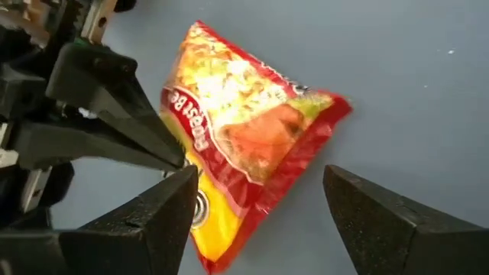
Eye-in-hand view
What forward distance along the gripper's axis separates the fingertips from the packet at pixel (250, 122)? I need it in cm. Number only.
3.2
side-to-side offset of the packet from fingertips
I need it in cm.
left: 0.7
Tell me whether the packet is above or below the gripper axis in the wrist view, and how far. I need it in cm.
up: 1.5
